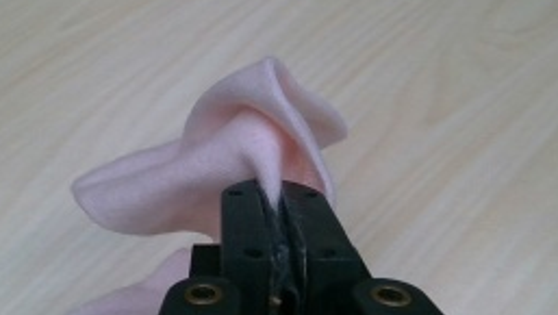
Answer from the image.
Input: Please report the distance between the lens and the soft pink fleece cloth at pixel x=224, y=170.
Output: 5 inches
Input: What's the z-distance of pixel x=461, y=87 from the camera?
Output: 12 inches
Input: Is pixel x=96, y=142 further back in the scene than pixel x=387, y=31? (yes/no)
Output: no
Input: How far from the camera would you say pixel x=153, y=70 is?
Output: 11 inches
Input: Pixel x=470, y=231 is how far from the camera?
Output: 10 inches
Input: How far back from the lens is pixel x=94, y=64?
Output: 11 inches
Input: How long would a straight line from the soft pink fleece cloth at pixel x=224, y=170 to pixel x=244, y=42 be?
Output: 7 inches
